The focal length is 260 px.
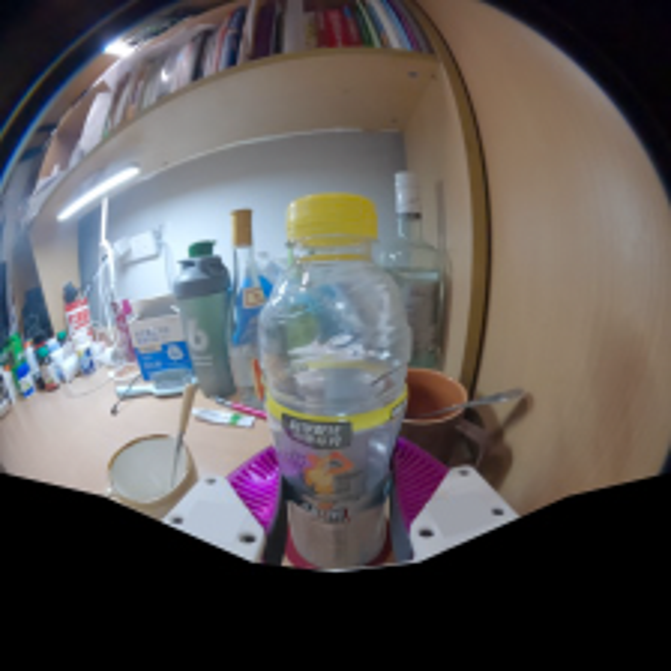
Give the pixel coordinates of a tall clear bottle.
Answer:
(244, 247)

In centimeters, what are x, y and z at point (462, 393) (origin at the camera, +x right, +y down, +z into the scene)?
(12.5, 6.0, 23.5)

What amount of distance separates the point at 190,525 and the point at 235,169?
707 mm

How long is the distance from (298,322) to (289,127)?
0.483 m

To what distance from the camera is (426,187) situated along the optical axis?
337 mm

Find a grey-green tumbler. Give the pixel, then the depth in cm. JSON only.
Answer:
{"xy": [205, 325], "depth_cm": 34.9}

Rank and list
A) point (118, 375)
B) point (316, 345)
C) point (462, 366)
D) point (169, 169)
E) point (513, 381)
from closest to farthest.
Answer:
point (316, 345) < point (513, 381) < point (462, 366) < point (118, 375) < point (169, 169)

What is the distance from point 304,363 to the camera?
79 mm

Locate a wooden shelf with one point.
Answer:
(271, 91)

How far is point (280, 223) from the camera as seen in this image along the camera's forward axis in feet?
1.890

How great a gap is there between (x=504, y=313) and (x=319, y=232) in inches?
8.17

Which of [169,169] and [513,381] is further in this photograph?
[169,169]

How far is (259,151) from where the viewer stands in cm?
51.4

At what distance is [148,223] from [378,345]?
0.830 m

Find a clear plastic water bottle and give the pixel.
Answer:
[334,375]

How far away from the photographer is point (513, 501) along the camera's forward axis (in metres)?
0.154

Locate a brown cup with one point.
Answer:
[438, 408]

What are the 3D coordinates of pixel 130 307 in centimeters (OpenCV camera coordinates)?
(-47.7, -6.2, 45.9)

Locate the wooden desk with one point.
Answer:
(61, 441)

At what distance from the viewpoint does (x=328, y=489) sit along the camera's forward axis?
0.301ft

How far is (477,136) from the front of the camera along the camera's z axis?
7.25 inches

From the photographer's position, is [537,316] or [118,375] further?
[118,375]

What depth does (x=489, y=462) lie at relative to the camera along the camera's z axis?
8.49 inches
